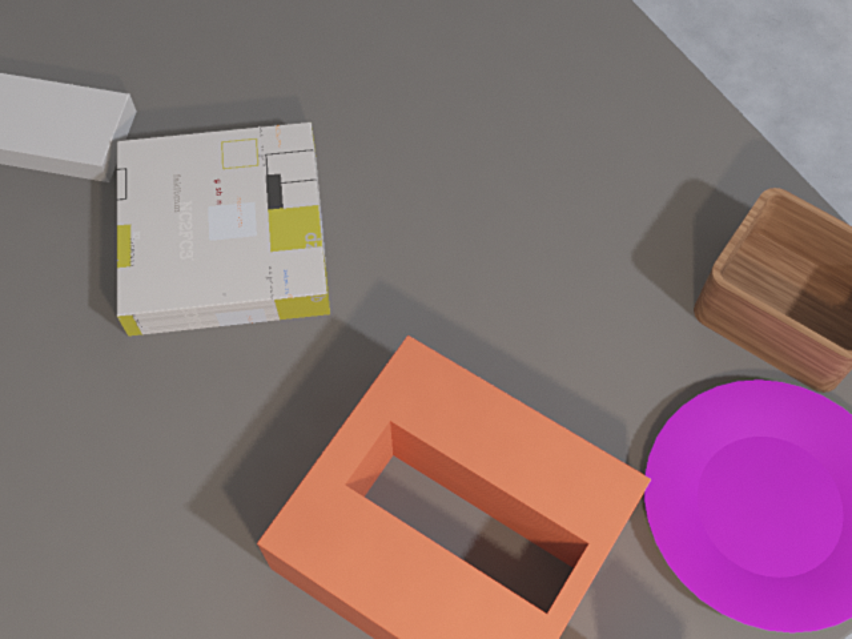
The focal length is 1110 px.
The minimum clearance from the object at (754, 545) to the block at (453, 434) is 0.2 inches.
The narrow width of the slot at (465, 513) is 2.0 inches.
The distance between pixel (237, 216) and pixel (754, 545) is 17.1 inches.
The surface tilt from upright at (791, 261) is 89 degrees.
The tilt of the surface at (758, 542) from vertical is 90 degrees.
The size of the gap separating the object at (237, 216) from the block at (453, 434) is 3.0 inches.
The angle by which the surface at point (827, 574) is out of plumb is 66 degrees.
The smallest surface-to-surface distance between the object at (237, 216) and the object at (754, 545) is 9.9 inches.
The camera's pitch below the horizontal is 64 degrees.
